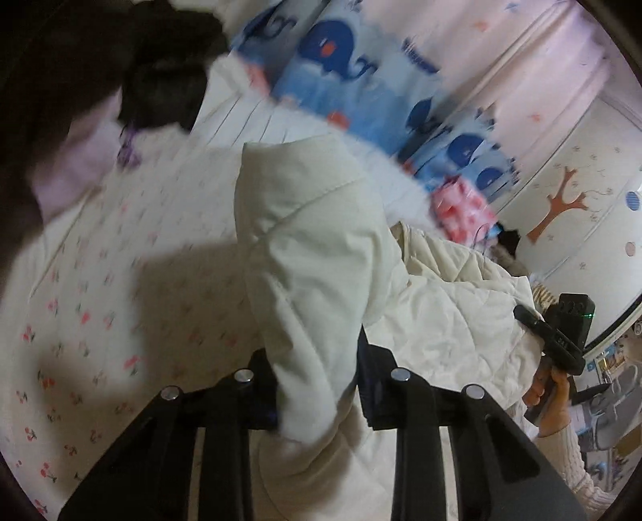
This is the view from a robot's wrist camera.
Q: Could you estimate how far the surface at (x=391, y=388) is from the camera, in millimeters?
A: 75 mm
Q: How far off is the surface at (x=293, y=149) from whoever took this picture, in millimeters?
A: 96 mm
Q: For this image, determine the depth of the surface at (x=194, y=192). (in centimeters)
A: 33.5 cm
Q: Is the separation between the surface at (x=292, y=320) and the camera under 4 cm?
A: No
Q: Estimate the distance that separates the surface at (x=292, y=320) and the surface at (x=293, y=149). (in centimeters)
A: 7.0 cm
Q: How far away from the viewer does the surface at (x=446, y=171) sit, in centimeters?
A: 95.5 cm
